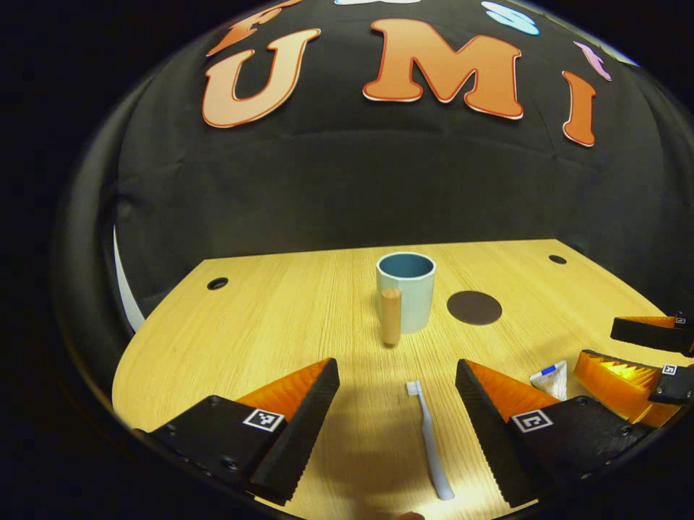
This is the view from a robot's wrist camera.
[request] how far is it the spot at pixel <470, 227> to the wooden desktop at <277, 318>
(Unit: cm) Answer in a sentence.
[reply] The actual distance between the spot at pixel <470, 227> and the wooden desktop at <277, 318> is close to 52.9cm.
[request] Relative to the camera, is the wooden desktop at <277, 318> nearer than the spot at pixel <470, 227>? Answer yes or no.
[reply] Yes
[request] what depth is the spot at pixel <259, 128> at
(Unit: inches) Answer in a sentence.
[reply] The distance between the lens and the spot at pixel <259, 128> is 17.8in.
